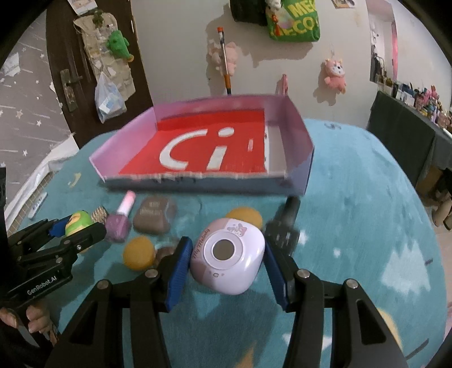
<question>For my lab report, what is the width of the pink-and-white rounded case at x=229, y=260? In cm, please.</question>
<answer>4.3cm.</answer>
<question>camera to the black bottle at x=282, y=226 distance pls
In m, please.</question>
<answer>0.149m.</answer>
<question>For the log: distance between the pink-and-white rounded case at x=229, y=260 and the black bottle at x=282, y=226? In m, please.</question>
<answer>0.072m.</answer>
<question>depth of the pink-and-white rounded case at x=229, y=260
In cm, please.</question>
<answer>9.7cm.</answer>
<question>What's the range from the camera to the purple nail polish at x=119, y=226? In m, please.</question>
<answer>0.175m.</answer>
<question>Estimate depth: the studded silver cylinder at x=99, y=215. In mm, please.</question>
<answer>188mm.</answer>
